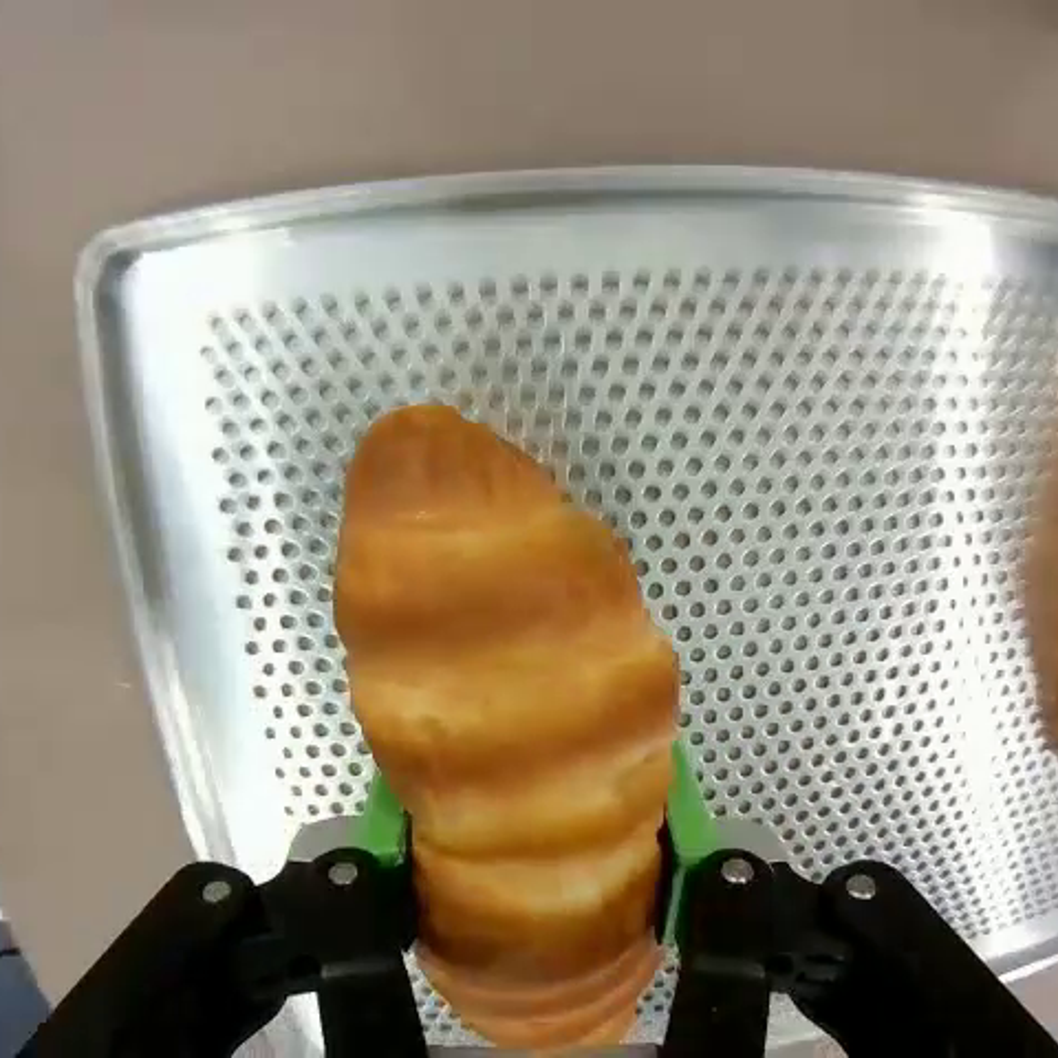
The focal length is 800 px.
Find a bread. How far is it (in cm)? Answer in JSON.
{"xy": [510, 662], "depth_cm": 10.6}
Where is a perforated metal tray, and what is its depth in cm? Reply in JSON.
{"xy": [827, 391], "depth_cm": 20.9}
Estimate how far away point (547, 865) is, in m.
0.10
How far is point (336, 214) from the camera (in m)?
0.19
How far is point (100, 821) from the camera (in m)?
0.24
